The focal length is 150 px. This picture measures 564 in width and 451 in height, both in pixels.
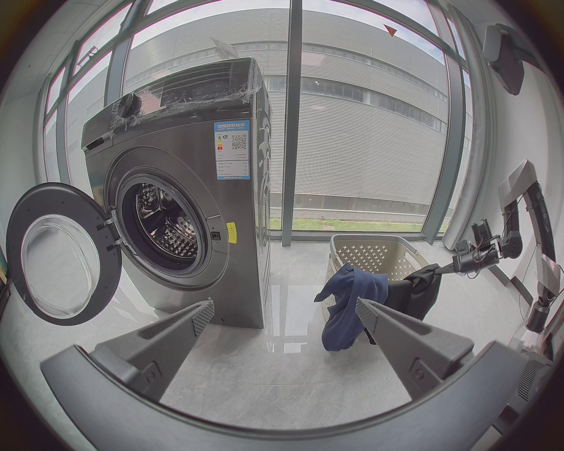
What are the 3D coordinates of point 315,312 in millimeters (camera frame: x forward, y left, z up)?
(650, -163, -410)

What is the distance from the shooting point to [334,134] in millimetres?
922

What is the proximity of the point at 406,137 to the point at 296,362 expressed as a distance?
1.601 m

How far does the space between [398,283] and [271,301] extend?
555 millimetres

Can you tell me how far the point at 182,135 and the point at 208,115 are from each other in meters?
0.067

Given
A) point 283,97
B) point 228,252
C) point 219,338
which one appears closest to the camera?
point 228,252

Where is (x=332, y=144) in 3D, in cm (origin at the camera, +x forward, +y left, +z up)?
(95.1, -36.0, 56.4)

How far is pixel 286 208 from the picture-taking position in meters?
0.999

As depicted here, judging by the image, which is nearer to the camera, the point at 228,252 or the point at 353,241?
the point at 228,252

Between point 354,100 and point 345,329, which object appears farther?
point 354,100

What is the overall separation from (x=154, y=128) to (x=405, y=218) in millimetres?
1785

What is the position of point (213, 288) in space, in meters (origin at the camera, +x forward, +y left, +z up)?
(0.436, 0.212, -0.199)

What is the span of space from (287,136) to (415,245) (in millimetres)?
1479

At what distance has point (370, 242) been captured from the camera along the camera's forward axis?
0.614 meters

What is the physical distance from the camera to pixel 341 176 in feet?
3.473

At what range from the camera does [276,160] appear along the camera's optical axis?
3.145ft

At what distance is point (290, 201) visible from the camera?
980mm

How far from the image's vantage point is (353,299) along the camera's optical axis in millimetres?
362

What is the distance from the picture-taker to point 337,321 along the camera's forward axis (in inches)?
15.59

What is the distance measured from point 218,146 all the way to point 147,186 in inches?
19.44

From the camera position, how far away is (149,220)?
0.529m

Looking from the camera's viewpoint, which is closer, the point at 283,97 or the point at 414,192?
the point at 283,97

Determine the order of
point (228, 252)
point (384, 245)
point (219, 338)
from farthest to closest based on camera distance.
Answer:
point (384, 245)
point (219, 338)
point (228, 252)
